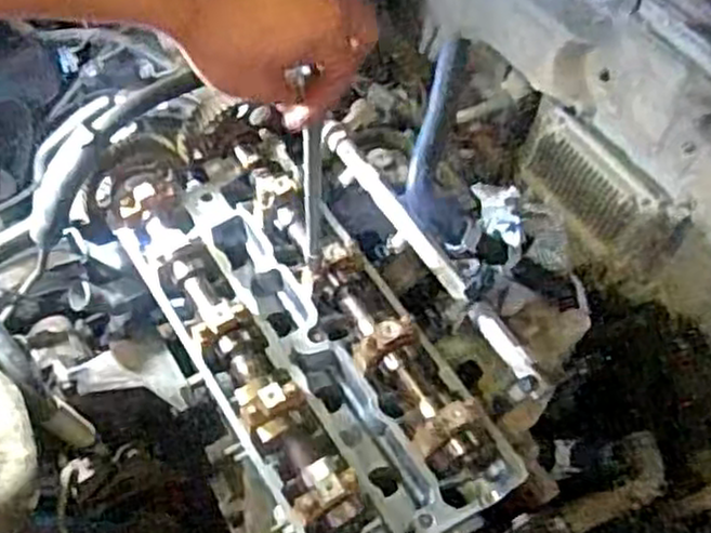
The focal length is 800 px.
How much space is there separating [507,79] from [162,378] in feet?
1.796

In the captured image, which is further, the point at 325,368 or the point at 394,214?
the point at 394,214

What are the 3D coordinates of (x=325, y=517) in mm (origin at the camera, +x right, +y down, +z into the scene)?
(-24, 203, 634)

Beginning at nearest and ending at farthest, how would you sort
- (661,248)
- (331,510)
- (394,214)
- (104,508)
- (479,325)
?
(331,510)
(479,325)
(394,214)
(661,248)
(104,508)

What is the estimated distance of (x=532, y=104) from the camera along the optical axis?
1.018 meters

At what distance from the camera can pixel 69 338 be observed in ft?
2.954

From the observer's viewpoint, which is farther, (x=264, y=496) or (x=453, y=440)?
(x=264, y=496)

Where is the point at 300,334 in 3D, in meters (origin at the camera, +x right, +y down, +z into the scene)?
(-0.052, 0.064, 0.749)

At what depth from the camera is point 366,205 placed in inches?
34.97

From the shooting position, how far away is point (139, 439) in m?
0.938

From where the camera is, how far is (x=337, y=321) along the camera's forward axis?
29.94 inches

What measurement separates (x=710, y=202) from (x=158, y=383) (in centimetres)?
60.2

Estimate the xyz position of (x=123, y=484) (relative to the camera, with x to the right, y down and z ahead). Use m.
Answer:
(-0.314, 0.296, 1.038)

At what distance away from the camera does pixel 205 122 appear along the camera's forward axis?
0.810 meters

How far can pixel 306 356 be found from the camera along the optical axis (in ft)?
2.380

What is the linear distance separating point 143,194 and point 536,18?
0.449m

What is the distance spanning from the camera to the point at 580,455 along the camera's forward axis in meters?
0.755

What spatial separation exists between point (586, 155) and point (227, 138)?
40.5cm

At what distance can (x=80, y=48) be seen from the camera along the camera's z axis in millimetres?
917

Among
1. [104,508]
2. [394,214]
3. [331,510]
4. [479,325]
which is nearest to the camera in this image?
[331,510]

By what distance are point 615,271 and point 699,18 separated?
33.3 cm

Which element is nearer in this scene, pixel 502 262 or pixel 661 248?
pixel 502 262

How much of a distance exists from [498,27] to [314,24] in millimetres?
573
